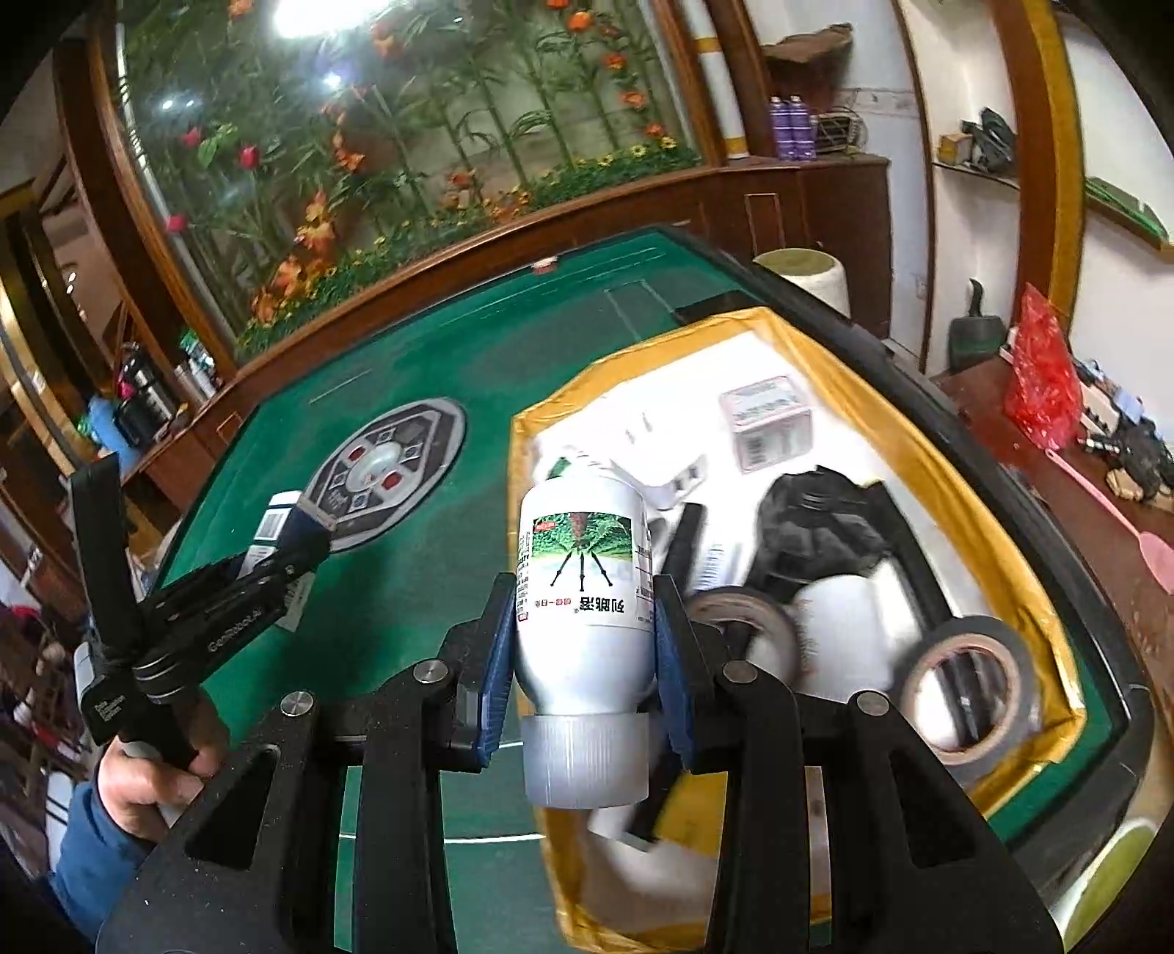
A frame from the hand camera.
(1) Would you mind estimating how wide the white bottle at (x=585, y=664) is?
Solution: Approx. 3.0 cm
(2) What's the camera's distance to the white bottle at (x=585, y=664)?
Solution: Approx. 8.8 cm
